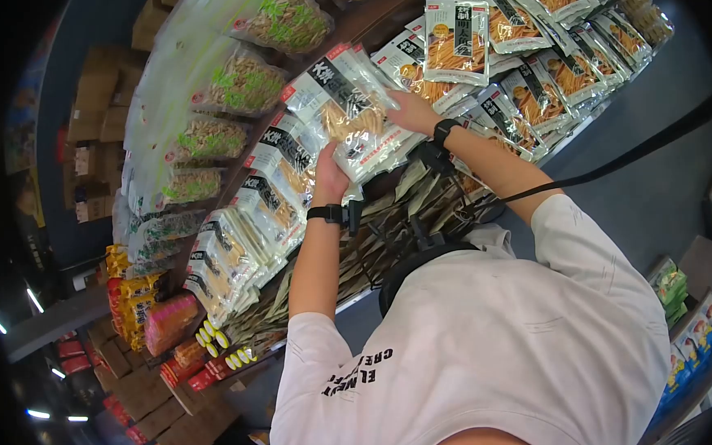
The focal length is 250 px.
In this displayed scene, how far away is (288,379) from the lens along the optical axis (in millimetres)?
266

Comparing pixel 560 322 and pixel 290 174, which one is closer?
pixel 560 322

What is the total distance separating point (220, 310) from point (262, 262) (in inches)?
18.72

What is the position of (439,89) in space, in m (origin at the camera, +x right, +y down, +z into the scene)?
(0.186, -0.309, 0.496)

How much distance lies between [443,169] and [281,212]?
522 mm

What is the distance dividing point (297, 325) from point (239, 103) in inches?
18.62

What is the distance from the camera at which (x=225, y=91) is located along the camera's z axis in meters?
0.42

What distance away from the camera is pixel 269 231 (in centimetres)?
79.1

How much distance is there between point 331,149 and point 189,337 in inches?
62.12

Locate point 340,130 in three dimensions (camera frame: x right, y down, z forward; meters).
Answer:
(-0.035, -0.199, 0.519)

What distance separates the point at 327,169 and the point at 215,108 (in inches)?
11.86

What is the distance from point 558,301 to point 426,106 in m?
0.40

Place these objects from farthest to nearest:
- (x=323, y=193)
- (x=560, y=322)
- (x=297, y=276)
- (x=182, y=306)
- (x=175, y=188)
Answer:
(x=182, y=306), (x=175, y=188), (x=323, y=193), (x=297, y=276), (x=560, y=322)

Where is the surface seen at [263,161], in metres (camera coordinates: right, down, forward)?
(-0.262, -0.173, 0.661)

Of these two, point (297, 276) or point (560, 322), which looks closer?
point (560, 322)

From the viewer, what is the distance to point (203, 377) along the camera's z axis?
135.9 cm

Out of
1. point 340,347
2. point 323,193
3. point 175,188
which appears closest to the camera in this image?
point 340,347

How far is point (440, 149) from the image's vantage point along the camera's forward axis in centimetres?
39.7

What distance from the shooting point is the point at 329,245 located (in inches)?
17.03

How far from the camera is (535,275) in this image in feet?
0.72

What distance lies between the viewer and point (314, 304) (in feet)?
1.25

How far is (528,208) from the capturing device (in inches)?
11.55
